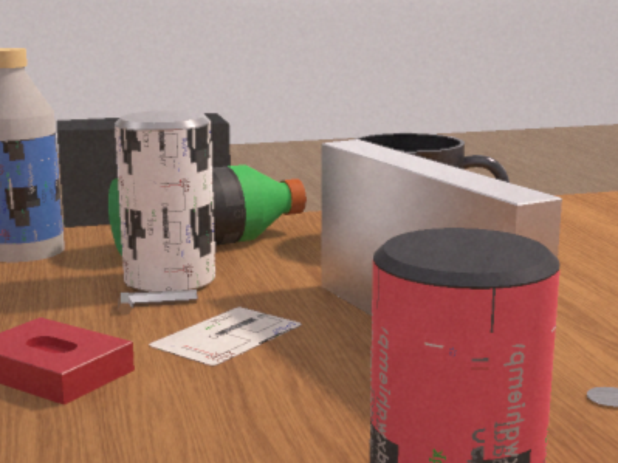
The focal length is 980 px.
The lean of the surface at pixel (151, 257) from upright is 0°.
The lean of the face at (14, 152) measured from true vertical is 0°.
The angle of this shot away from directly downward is 75°.
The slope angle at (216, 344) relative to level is 0°.
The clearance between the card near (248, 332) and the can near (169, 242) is 2 in.
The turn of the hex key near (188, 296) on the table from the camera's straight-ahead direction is 80°.
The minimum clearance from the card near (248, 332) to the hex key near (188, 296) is 1 in.
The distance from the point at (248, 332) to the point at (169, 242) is 4 in.
